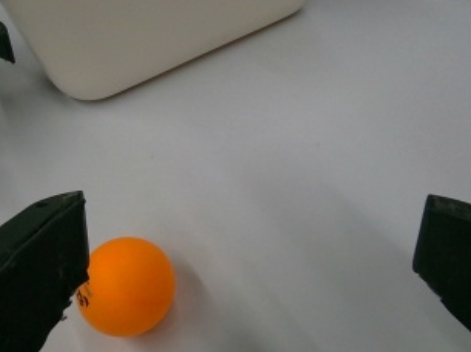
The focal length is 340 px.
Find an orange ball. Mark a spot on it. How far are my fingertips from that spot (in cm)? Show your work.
Where the fingertips would meet: at (242, 196), depth ≈ 11.2 cm
Orange ball: at (125, 297), depth ≈ 12.5 cm
Ahead = object depth - fingertip depth = 12.5 - 11.2 = 1.3 cm
Right of the fingertips ≈ -4.3 cm
Down from the fingertips ≈ 3.9 cm
Distance = sqrt(ahead^2 + right^2 + down^2) = sqrt(1.3^2 + (-4.3)^2 + 3.9^2) = 5.9 cm
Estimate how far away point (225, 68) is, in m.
0.27
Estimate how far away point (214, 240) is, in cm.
17.3
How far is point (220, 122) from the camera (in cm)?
23.1
